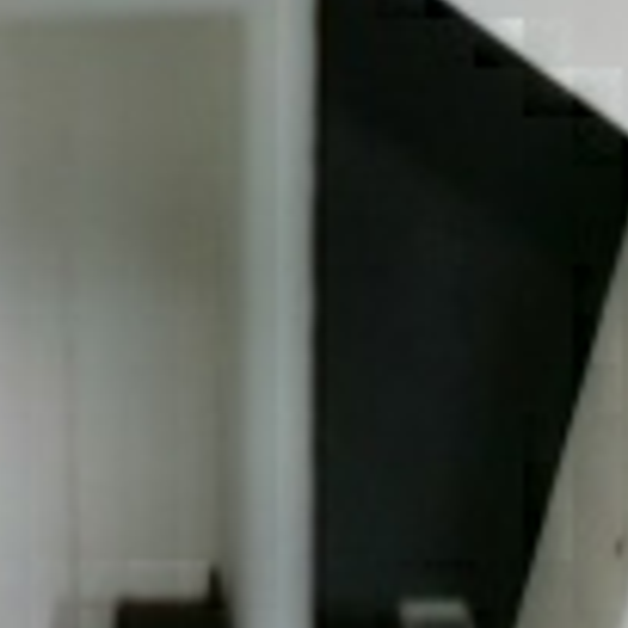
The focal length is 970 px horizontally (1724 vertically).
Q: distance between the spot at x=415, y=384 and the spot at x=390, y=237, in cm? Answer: approximately 1.8 cm
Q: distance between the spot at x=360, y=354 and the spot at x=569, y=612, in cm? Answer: approximately 4.6 cm
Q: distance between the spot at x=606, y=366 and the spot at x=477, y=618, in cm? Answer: approximately 3.8 cm
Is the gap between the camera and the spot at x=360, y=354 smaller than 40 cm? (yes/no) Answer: yes
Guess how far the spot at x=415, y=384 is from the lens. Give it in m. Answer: approximately 0.194 m
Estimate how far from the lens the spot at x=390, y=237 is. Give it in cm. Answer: approximately 18.9 cm
